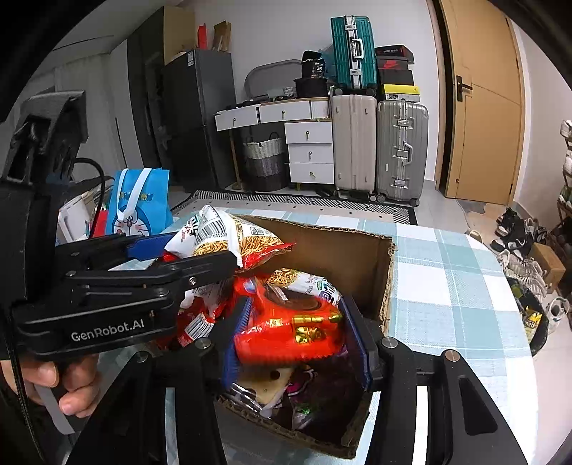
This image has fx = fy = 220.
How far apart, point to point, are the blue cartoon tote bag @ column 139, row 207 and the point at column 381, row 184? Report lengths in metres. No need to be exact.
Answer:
About 1.9 m, straight-line.
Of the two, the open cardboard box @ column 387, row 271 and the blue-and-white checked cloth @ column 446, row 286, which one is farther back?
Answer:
The blue-and-white checked cloth is further away.
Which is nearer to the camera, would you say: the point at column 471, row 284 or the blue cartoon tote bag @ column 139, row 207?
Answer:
The point at column 471, row 284 is nearer the lens.
